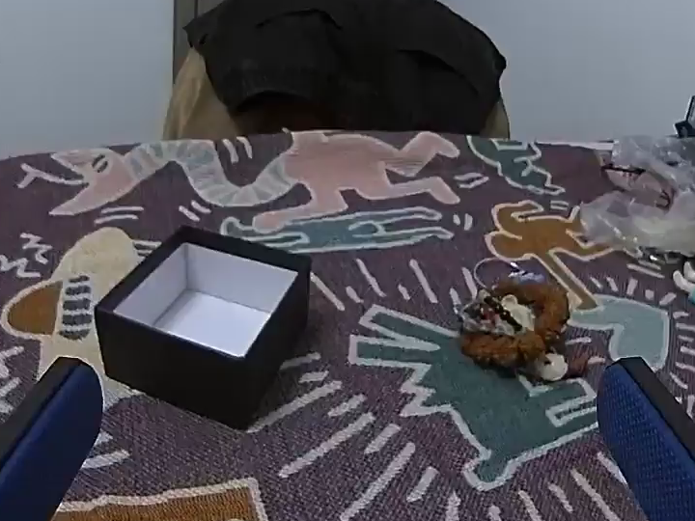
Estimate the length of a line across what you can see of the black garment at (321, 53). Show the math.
Actual span ~ 48.5 cm
Opposite edges: (188, 39), (500, 74)
Span in pixels = sqrt((500 - 188)**2 + (74 - 39)**2) = 314 px
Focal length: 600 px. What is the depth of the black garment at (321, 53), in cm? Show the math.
Depth = focal length * actual span / span in pixels = 600 * 48.5 / 314 = 92.7 cm
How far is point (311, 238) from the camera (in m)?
0.54
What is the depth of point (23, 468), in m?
0.08
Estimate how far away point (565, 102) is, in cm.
142.3
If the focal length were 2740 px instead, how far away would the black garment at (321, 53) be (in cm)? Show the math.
Depth = focal length * actual span / span in pixels = 2740 * 48.5 / 314 = 423.2 cm
